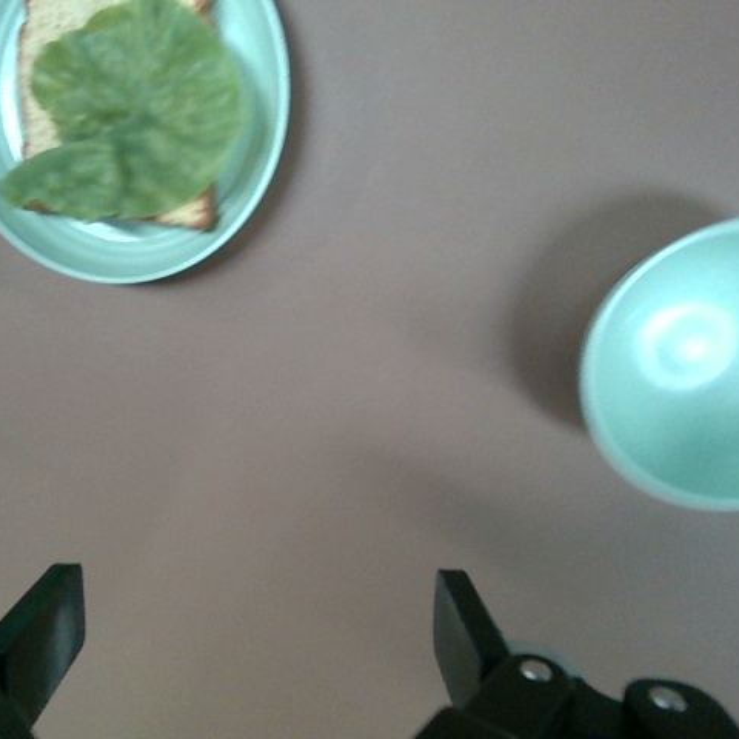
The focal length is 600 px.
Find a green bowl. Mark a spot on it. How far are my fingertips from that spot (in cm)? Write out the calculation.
Where the fingertips would meet: pixel (259, 601), depth ≈ 16.4 cm
Green bowl: pixel (701, 362), depth ≈ 31.0 cm
Ahead = object depth − fingertip depth = 31.0 − 16.4 = 14.6 cm
Right of the fingertips ≈ 22.2 cm
Down from the fingertips ≈ -6.9 cm
Total distance = √(ahead² + right² + down²) = √(14.6² + 22.2² + (-6.9)²) = 27.5 cm
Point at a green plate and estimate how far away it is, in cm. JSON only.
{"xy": [264, 154], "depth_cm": 31.3}
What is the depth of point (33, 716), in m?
0.125
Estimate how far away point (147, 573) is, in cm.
41.8
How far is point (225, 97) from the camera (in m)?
0.298
